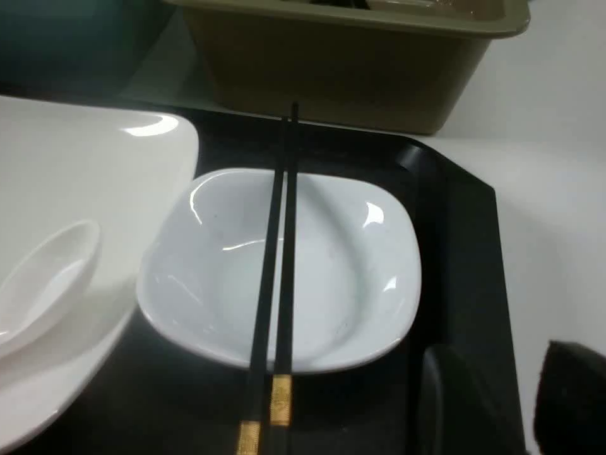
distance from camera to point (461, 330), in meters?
0.233 m
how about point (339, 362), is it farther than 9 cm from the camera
Yes
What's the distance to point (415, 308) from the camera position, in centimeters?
22.7 cm
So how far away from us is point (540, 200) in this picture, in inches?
13.7 in
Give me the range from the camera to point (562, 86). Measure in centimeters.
45.2 cm
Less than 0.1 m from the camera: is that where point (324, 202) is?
No
